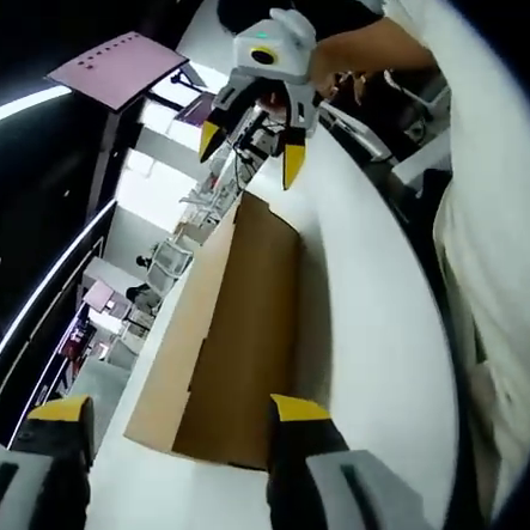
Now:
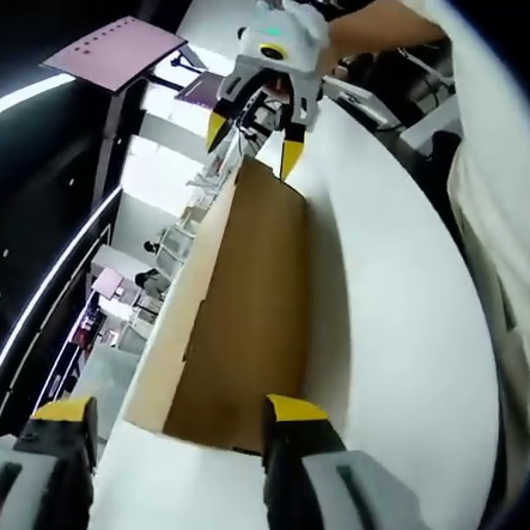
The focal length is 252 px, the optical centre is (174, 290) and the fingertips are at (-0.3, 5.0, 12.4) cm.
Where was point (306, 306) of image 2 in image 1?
[295, 333]
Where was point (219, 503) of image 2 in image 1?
[215, 512]
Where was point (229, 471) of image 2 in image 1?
[223, 485]
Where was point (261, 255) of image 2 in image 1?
[257, 290]
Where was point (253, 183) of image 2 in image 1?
[250, 220]
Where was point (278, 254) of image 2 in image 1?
[271, 287]
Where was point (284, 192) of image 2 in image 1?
[279, 227]
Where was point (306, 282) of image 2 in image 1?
[295, 311]
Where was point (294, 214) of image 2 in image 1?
[288, 248]
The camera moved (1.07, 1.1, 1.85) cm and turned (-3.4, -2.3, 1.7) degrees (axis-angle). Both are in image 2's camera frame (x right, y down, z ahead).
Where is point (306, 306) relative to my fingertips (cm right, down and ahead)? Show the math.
In image 1: (295, 333)
Lens distortion: too large to triangulate
Estimated depth ≈ 19.2 cm
Right of the camera ≈ 11.2 cm
Down from the camera ≈ 1.4 cm
From the fingertips = (right, down, depth) - fingertips = (11.2, 1.4, 19.2) - (-0.3, 5.0, 12.4) = (11.5, -3.6, 6.8) cm
Between the fingers? no
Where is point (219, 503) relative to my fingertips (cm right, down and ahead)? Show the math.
In image 1: (215, 512)
Lens distortion: too large to triangulate
Estimated depth ≈ 16.2 cm
Right of the camera ≈ 4.0 cm
Down from the camera ≈ 19.0 cm
From the fingertips = (right, down, depth) - fingertips = (4.0, 19.0, 16.2) - (-0.3, 5.0, 12.4) = (4.3, 14.0, 3.8) cm
Between the fingers? no
